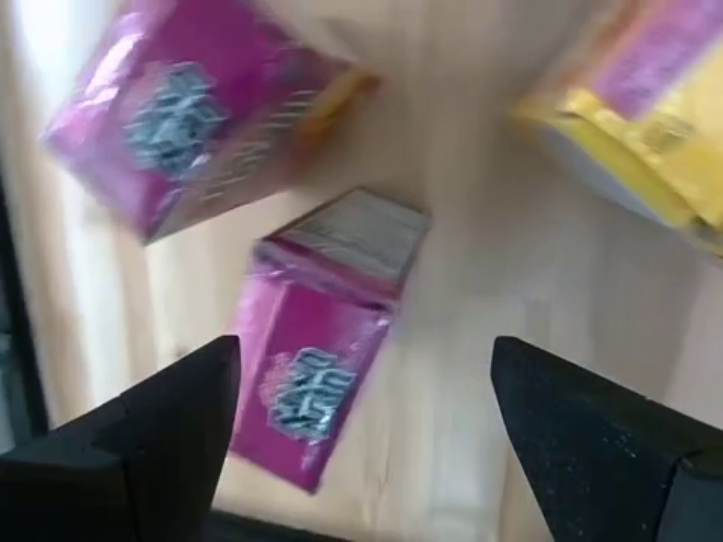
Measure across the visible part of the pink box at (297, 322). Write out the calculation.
Actual size ≈ 4.1 cm
Opposite edges: (241, 298), (373, 356)
Size in the image = √((373 − 241)² + (356 − 298)²) = 144 px
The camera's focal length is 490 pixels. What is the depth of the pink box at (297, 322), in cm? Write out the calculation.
Distance = focal length × actual size ÷ size in the image = 490 × 4.1 ÷ 144 = 14.0 cm
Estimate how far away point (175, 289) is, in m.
0.293
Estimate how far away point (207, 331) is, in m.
0.296
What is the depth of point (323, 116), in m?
0.194
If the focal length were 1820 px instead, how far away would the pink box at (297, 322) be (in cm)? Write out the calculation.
Distance = focal length × actual size ÷ size in the image = 1820 × 4.1 ÷ 144 = 51.8 cm
